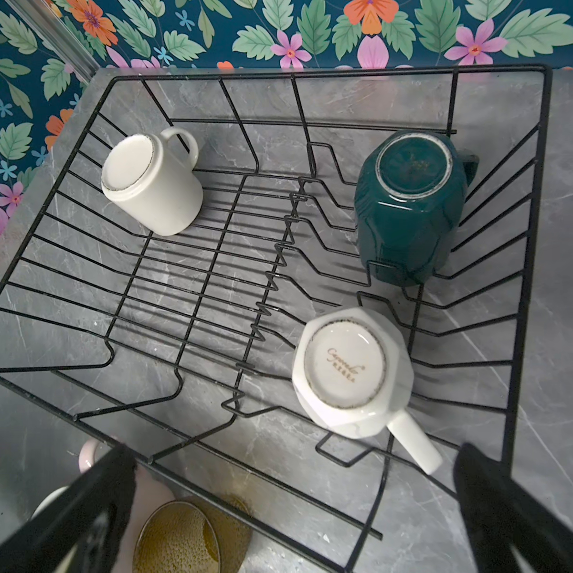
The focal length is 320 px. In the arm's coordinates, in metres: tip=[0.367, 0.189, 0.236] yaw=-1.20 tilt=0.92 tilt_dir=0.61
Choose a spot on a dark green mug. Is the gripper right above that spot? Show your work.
Dark green mug: pixel (417, 174)
Spot straight below the gripper: (360, 444)
Offset right in the image: about 0.063 m
Offset up in the image: about 0.147 m
Image right, in the arm's axes = (cos(yaw), sin(yaw)) = (cos(-1.20), sin(-1.20)) = (0.362, -0.932)
Image up, in the arm's axes = (-sin(yaw), cos(yaw)) = (0.932, 0.362)
Move = offset right * image right + offset up * image up = 0.063 * (0.362, -0.932) + 0.147 * (0.932, 0.362) = (0.160, -0.006) m
Target = tip + move = (0.367, 0.189) + (0.160, -0.006) = (0.527, 0.183) m
Length of the move = sqrt(0.160^2 + (-0.006)^2) = 0.160 m
Lined up (within 0.02 m)? 0.160 >= 0.02, so no
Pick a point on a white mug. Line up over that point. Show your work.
White mug: pixel (150, 182)
Spot straight below the gripper: (360, 444)
Offset right in the image: about -0.182 m
Offset up in the image: about 0.228 m
Image right, in the arm's axes = (cos(yaw), sin(yaw)) = (cos(-1.20), sin(-1.20)) = (0.362, -0.932)
Image up, in the arm's axes = (-sin(yaw), cos(yaw)) = (0.932, 0.362)
Move = offset right * image right + offset up * image up = -0.182 * (0.362, -0.932) + 0.228 * (0.932, 0.362) = (0.147, 0.252) m
Target = tip + move = (0.367, 0.189) + (0.147, 0.252) = (0.514, 0.441) m
Length of the move = sqrt(0.147^2 + 0.252^2) = 0.292 m
Lined up before the move (within 0.02 m)? 0.292 >= 0.02, so no
